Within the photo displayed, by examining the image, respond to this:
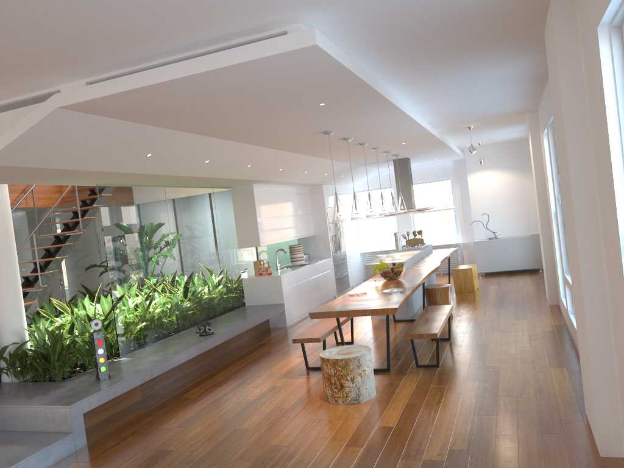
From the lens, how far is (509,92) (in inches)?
229

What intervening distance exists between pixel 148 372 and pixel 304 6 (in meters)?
3.83

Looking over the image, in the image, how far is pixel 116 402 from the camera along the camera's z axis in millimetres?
5189

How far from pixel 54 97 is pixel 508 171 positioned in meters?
9.78

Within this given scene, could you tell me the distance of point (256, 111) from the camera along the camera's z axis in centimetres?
437

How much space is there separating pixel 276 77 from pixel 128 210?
3.48m

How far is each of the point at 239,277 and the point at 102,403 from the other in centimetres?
401

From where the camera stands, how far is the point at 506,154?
37.2ft

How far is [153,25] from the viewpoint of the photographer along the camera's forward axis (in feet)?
9.22

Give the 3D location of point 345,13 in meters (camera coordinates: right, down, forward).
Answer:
(0.18, -1.21, 2.96)

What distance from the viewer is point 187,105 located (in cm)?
386

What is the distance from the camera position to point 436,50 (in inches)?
154

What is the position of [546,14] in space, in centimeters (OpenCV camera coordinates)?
(147, -138, 339)

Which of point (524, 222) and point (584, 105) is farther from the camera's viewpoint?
point (524, 222)

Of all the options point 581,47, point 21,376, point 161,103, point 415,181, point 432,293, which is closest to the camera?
point 581,47

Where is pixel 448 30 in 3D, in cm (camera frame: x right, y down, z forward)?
(87, -131, 347)

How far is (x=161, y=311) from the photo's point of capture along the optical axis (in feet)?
21.6

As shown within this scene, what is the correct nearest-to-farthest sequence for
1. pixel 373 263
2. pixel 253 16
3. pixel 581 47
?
pixel 253 16 < pixel 581 47 < pixel 373 263

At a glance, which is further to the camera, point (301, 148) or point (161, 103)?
point (301, 148)

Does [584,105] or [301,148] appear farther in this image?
[301,148]

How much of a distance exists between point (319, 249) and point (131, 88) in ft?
25.1

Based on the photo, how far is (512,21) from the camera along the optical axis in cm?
346

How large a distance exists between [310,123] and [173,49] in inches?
84.7
